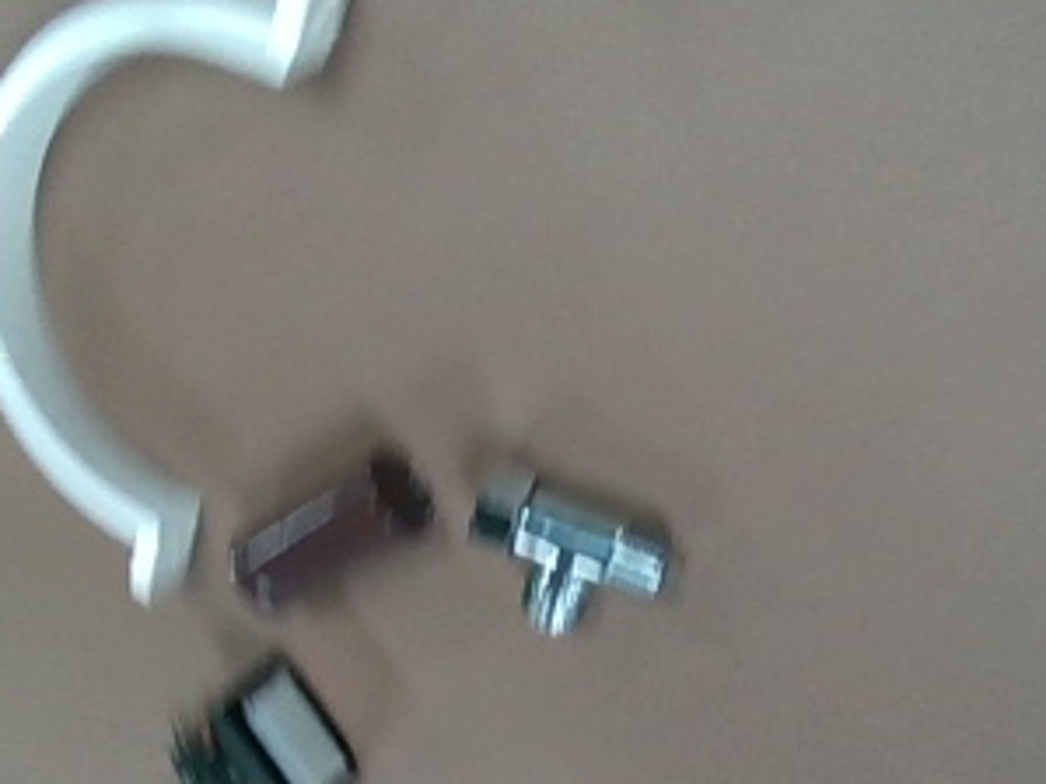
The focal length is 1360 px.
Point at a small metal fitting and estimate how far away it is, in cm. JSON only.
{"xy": [582, 544], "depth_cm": 39.0}
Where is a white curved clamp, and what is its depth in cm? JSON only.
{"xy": [274, 36], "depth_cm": 35.6}
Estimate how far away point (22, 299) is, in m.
0.423
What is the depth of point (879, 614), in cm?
39.2
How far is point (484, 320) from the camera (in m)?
0.391
